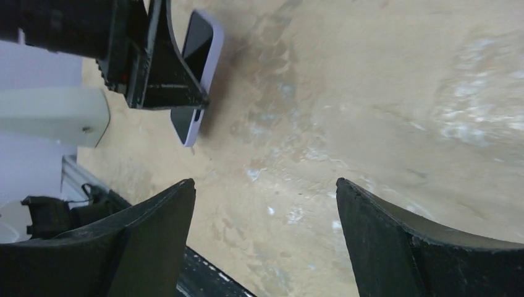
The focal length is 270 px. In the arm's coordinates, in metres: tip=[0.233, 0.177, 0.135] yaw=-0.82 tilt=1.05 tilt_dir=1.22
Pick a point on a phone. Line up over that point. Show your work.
Phone: pixel (204, 35)
Spot straight below the gripper: (346, 188)
Gap right in the picture ≈ -0.117 m
Gap up in the picture ≈ 0.153 m
Picture right, in the arm's axes = (cos(yaw), sin(yaw)) = (cos(-0.82), sin(-0.82)) = (0.682, -0.731)
Picture up, in the arm's axes = (-sin(yaw), cos(yaw)) = (0.731, 0.682)
Move = gap right * picture right + gap up * picture up = -0.117 * (0.682, -0.731) + 0.153 * (0.731, 0.682) = (0.032, 0.190) m
Goal = tip + move = (0.233, 0.177) + (0.032, 0.190) = (0.265, 0.367) m
Length of the move = sqrt(0.032^2 + 0.190^2) = 0.193 m
Lined up before moving (within 0.02 m)? 0.193 >= 0.02, so no
